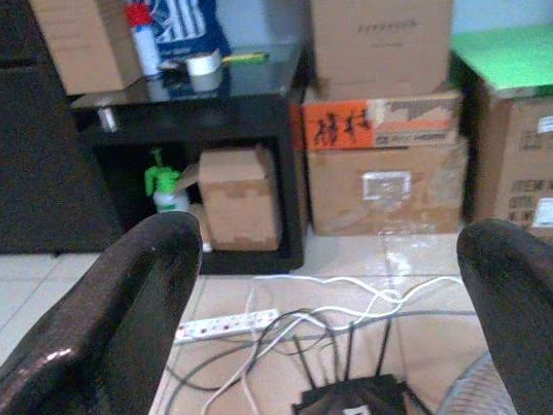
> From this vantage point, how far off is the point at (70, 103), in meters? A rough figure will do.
1.08 m
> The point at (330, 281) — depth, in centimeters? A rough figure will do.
111 cm
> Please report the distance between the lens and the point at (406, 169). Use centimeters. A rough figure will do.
111 cm
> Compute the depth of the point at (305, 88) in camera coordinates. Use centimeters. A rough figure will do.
119 cm
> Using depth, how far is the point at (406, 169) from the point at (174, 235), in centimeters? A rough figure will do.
109 cm
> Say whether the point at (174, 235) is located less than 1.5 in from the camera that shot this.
no
